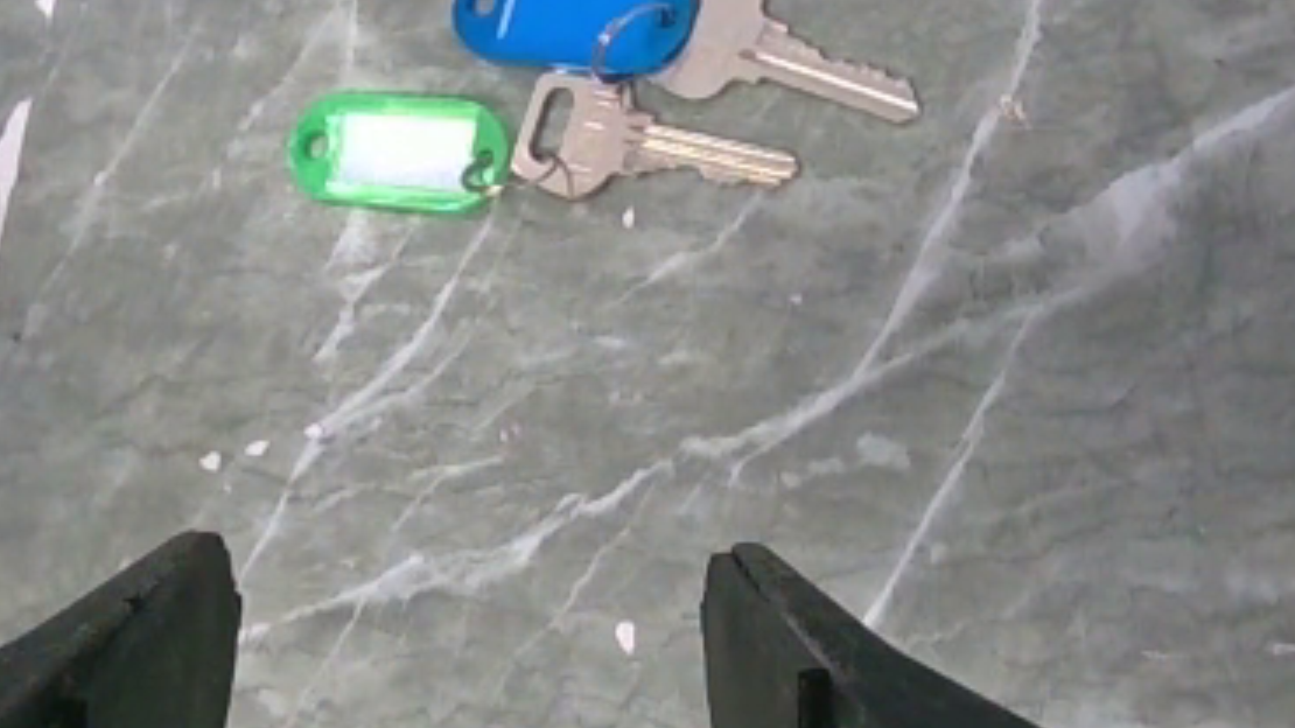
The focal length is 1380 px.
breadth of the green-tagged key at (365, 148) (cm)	2.2
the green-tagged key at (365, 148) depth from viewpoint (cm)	27.2
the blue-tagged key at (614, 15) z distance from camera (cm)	25.2
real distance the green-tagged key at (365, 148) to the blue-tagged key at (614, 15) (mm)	56
